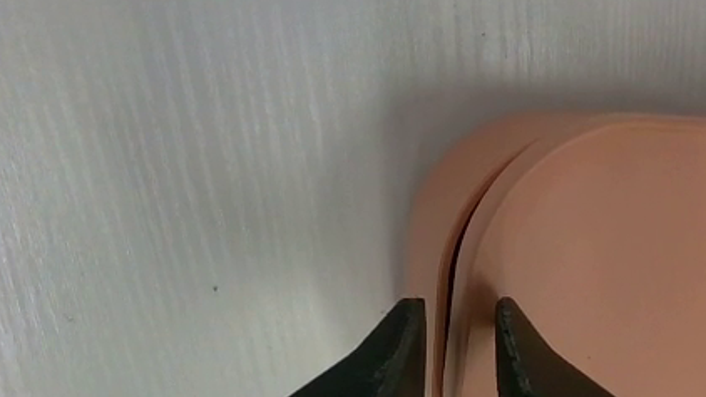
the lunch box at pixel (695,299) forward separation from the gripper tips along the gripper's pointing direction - 14mm
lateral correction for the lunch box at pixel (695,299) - right
